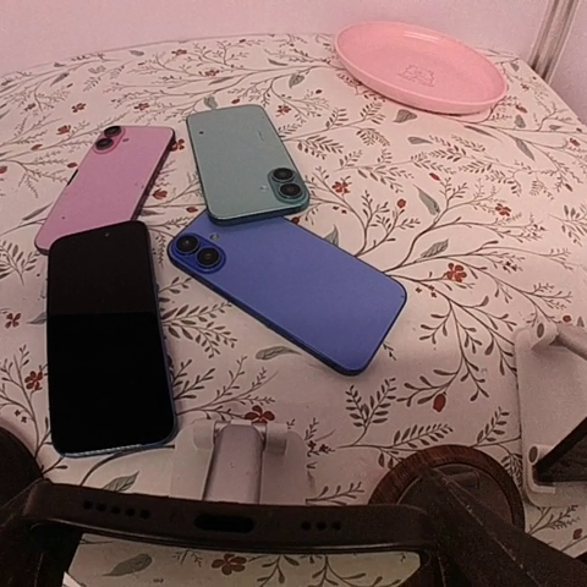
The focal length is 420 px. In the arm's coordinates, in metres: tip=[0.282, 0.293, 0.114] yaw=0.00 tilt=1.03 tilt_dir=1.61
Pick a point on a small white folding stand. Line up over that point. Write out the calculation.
Small white folding stand: at (240, 461)
Going straight down, the gripper lands at: (238, 504)
Error right in the image ≈ -0.003 m
Error up in the image ≈ 0.023 m
Image right, in the arm's axes = (cos(yaw), sin(yaw)) = (cos(0.00), sin(0.00)) = (1.000, 0.000)
Image up, in the arm's axes = (-sin(yaw), cos(yaw)) = (0.000, 1.000)
Move = error right × image right + error up × image up = -0.003 × (1.000, 0.000) + 0.023 × (0.000, 1.000) = (-0.003, 0.023) m
Goal = tip + move = (0.282, 0.293) + (-0.003, 0.023) = (0.279, 0.316) m
Distance to move = √((-0.003)² + 0.023²) = 0.023 m
Already lined up (within 0.02 m)? 0.023 ≥ 0.02, so no
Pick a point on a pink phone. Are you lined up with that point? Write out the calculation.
Pink phone: at (107, 188)
Going straight down, the gripper lands at: (238, 504)
Error right in the image ≈ -0.101 m
Error up in the image ≈ 0.225 m
Image right, in the arm's axes = (cos(yaw), sin(yaw)) = (cos(0.00), sin(0.00)) = (1.000, 0.000)
Image up, in the arm's axes = (-sin(yaw), cos(yaw)) = (0.000, 1.000)
Move = error right × image right + error up × image up = -0.101 × (1.000, 0.000) + 0.225 × (0.000, 1.000) = (-0.101, 0.225) m
Goal = tip + move = (0.282, 0.293) + (-0.101, 0.225) = (0.181, 0.518) m
Distance to move = √((-0.101)² + 0.225²) = 0.247 m
Lined up (within 0.02 m)? 0.247 ≥ 0.02, so no
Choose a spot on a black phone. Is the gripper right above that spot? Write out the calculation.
Black phone: at (110, 382)
Going straight down, the gripper lands at: (238, 504)
Error right in the image ≈ -0.074 m
Error up in the image ≈ 0.071 m
Image right, in the arm's axes = (cos(yaw), sin(yaw)) = (cos(0.00), sin(0.00)) = (1.000, 0.000)
Image up, in the arm's axes = (-sin(yaw), cos(yaw)) = (0.000, 1.000)
Move = error right × image right + error up × image up = -0.074 × (1.000, 0.000) + 0.071 × (0.000, 1.000) = (-0.074, 0.071) m
Goal = tip + move = (0.282, 0.293) + (-0.074, 0.071) = (0.208, 0.364) m
Distance to move = √((-0.074)² + 0.071²) = 0.103 m
Lined up (within 0.02 m)? 0.103 ≥ 0.02, so no
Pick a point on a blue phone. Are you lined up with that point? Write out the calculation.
Blue phone: at (319, 296)
Going straight down, the gripper lands at: (238, 504)
Error right in the image ≈ 0.044 m
Error up in the image ≈ 0.123 m
Image right, in the arm's axes = (cos(yaw), sin(yaw)) = (cos(0.00), sin(0.00)) = (1.000, 0.000)
Image up, in the arm's axes = (-sin(yaw), cos(yaw)) = (0.000, 1.000)
Move = error right × image right + error up × image up = 0.044 × (1.000, 0.000) + 0.123 × (0.000, 1.000) = (0.044, 0.123) m
Goal = tip + move = (0.282, 0.293) + (0.044, 0.123) = (0.326, 0.416) m
Distance to move = √(0.044² + 0.123²) = 0.131 m
Lined up (within 0.02 m)? 0.131 ≥ 0.02, so no
